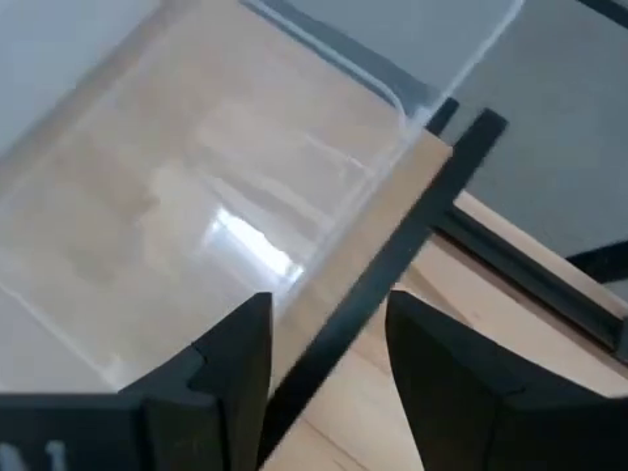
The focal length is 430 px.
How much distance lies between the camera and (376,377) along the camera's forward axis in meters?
0.311

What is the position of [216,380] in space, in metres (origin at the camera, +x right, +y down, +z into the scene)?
(-0.015, 0.022, 0.063)

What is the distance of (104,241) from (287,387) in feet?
0.303

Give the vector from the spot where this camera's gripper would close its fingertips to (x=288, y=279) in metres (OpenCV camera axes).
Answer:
(-0.015, -0.003, 0.054)

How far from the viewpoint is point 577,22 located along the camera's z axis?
141.2 cm

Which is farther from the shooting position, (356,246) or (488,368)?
(356,246)

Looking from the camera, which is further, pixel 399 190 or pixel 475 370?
pixel 399 190

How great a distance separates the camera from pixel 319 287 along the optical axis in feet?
0.535

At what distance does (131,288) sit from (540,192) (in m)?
1.315

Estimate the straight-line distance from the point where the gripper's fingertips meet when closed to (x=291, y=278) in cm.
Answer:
5.6

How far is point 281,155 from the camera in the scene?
176mm

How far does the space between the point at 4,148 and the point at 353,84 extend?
0.468 ft

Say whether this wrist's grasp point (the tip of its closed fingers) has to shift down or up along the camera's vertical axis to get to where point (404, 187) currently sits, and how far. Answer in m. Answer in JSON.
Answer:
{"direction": "up", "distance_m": 0.039}

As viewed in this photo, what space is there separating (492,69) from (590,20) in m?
0.396

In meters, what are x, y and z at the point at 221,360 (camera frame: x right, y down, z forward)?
(-0.015, 0.021, 0.069)

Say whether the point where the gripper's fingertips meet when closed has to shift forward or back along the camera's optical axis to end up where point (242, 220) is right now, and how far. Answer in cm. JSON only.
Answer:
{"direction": "forward", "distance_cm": 5.9}

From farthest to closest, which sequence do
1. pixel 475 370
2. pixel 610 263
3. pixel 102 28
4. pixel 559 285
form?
pixel 610 263
pixel 559 285
pixel 102 28
pixel 475 370

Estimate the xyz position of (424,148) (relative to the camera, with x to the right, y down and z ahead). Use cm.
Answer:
(4.5, -3.6, 17.8)

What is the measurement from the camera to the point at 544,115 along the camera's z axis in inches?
51.87

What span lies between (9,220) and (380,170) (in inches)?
5.95

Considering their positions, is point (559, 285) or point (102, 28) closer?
point (102, 28)

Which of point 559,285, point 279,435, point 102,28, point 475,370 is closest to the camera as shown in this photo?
point 475,370

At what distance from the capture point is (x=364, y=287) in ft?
0.479

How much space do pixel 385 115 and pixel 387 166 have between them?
0.076 feet

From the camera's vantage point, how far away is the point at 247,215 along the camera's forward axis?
0.555ft

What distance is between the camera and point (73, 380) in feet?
0.520

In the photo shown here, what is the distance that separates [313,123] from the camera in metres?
0.180
